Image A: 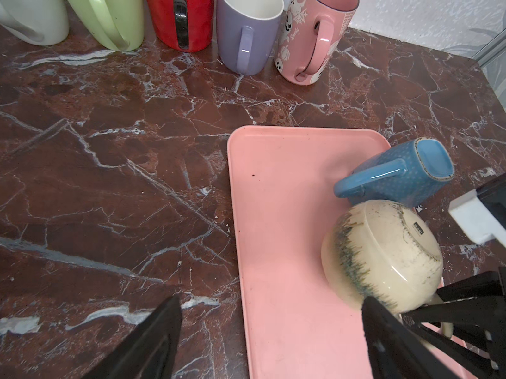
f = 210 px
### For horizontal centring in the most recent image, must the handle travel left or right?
left

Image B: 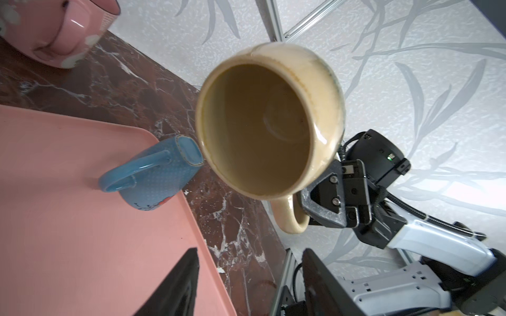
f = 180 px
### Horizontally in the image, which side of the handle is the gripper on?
right

